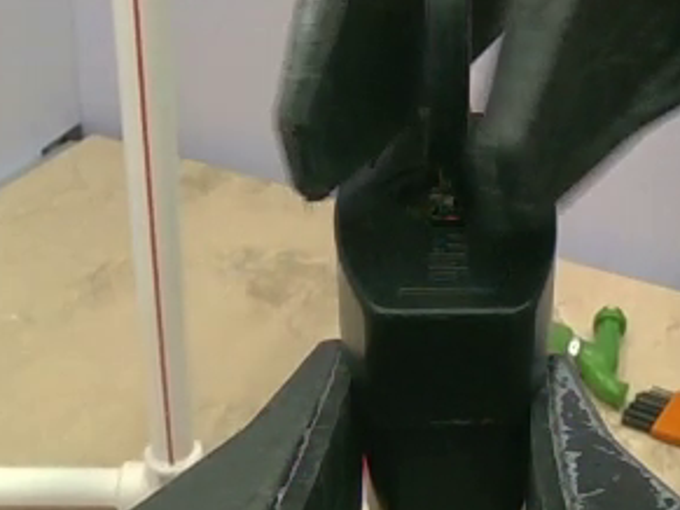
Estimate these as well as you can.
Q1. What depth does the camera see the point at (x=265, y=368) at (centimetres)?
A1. Roughly 77.5 cm

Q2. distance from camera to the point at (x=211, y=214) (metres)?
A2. Roughly 0.961 m

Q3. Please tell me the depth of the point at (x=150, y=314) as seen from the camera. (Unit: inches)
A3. Roughly 22.1 in

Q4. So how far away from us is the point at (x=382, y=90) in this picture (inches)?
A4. Roughly 4.9 in

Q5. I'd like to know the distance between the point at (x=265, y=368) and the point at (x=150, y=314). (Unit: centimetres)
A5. Roughly 22.3 cm

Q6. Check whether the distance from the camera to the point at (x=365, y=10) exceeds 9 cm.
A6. Yes

